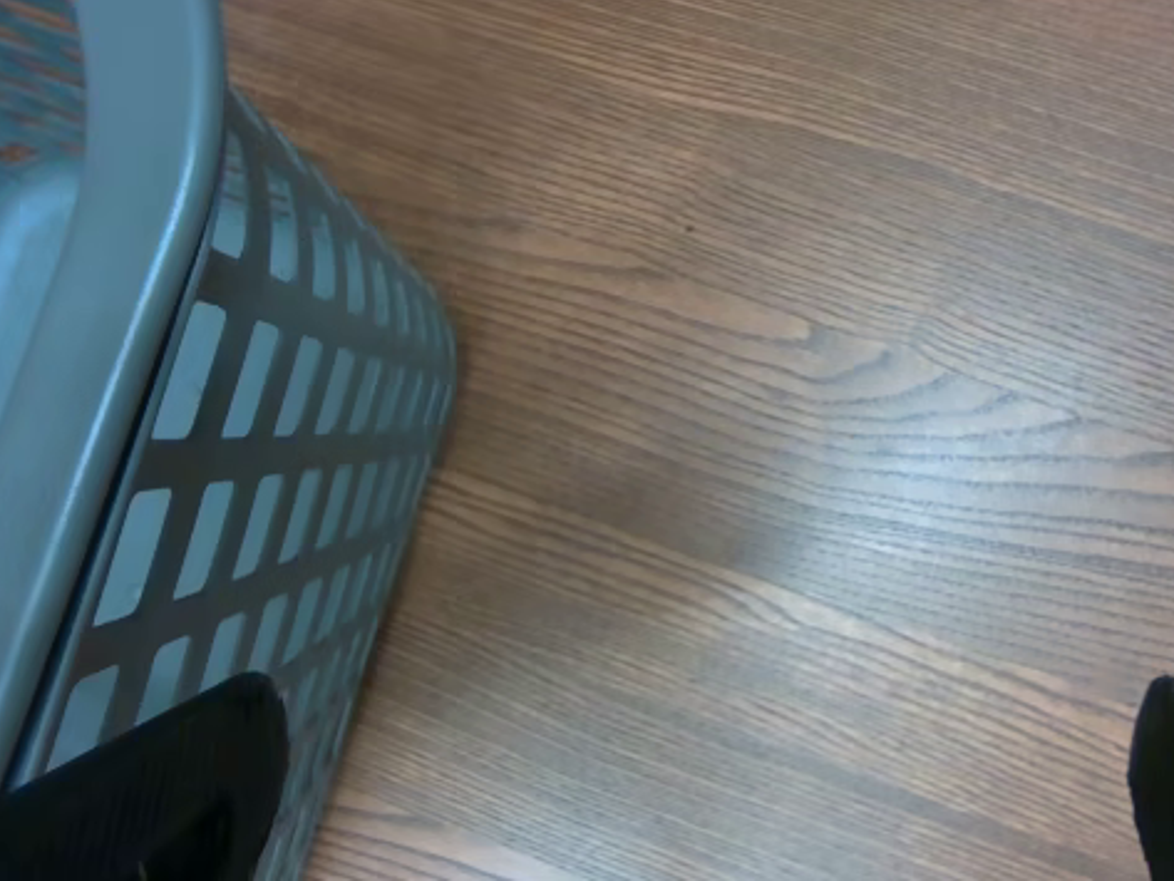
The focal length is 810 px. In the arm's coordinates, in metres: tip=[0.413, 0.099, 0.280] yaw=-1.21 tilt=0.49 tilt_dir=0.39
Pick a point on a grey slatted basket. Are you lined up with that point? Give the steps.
Grey slatted basket: at (217, 343)
Where the gripper would land: (706, 531)
Error right in the image ≈ -0.098 m
Error up in the image ≈ 0.054 m
Image right, in the arm's axes = (cos(yaw), sin(yaw)) = (cos(-1.21), sin(-1.21)) = (0.353, -0.936)
Image up, in the arm's axes = (-sin(yaw), cos(yaw)) = (0.936, 0.353)
Move = error right · image right + error up · image up = -0.098 · (0.353, -0.936) + 0.054 · (0.936, 0.353) = (0.016, 0.111) m
Goal = tip + move = (0.413, 0.099) + (0.016, 0.111) = (0.429, 0.210) m
Distance to move = √(0.016² + 0.111²) = 0.112 m
Lined up (within 0.02 m)? 0.112 ≥ 0.02, so no
